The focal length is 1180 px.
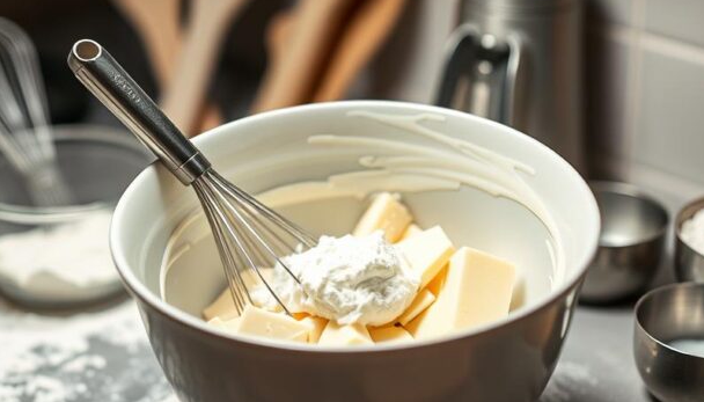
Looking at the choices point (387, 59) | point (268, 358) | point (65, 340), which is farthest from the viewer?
point (387, 59)

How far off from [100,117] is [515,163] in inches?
25.1

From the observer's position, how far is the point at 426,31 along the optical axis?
122 centimetres

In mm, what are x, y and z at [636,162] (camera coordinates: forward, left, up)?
(1096, -262, 35)

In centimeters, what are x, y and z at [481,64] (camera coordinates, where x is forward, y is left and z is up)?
(105, -11, 12)

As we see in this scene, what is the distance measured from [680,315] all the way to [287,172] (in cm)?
31

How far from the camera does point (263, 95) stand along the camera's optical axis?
1.21 meters

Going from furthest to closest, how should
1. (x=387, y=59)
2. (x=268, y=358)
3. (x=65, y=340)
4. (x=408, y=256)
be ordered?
(x=387, y=59)
(x=65, y=340)
(x=408, y=256)
(x=268, y=358)

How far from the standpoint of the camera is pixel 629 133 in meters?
1.09

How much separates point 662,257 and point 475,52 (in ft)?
0.79

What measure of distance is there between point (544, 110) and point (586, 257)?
14.9 inches

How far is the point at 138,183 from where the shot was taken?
0.75 metres

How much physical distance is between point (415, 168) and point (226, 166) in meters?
0.14

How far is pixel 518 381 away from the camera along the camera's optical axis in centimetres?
67

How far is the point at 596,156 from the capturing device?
113 cm

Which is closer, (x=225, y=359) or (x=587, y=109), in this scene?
(x=225, y=359)

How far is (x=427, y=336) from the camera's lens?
2.45ft

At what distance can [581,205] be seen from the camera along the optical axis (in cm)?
73

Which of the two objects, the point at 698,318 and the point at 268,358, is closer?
the point at 268,358

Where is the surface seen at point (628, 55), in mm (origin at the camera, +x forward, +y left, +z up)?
(1061, -246, 130)

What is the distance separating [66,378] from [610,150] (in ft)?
1.78

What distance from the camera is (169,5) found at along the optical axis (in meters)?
1.26

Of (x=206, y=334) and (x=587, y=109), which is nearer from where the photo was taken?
(x=206, y=334)
